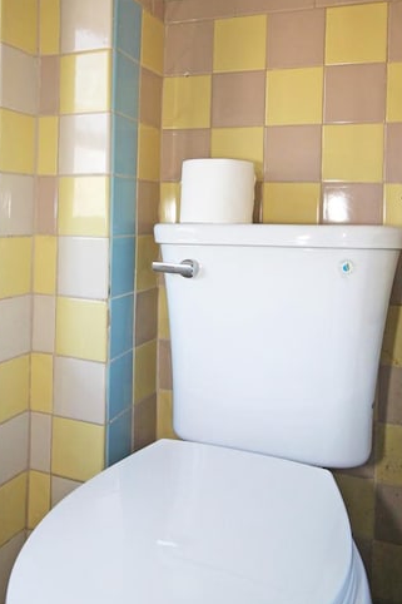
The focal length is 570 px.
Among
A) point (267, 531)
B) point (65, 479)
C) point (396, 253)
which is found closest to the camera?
point (267, 531)

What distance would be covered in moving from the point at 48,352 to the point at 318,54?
2.72 feet

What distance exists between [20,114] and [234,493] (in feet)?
2.57

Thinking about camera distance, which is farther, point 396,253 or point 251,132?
point 251,132

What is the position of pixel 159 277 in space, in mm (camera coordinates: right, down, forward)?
(-97, -61, 1303)

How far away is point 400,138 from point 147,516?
83 cm

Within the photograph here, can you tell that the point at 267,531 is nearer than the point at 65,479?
Yes

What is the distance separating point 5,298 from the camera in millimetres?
1071

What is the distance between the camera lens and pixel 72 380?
1141 mm

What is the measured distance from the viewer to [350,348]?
1010 mm

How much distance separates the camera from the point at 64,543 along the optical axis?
2.42 feet

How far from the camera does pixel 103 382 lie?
3.66ft

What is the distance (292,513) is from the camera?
83cm

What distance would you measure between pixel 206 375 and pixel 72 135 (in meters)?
0.54

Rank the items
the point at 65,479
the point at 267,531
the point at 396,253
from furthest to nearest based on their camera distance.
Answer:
the point at 65,479 > the point at 396,253 > the point at 267,531

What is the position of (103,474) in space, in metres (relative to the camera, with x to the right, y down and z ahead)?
(-0.15, 0.26, 0.91)

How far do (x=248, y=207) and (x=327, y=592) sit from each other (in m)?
0.69

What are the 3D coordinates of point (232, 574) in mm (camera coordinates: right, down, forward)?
(33, 306, 691)

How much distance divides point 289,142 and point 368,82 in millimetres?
192

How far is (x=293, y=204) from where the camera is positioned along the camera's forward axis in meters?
1.20

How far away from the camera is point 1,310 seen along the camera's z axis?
1065 millimetres

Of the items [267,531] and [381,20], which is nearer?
[267,531]

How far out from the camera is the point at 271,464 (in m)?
0.97
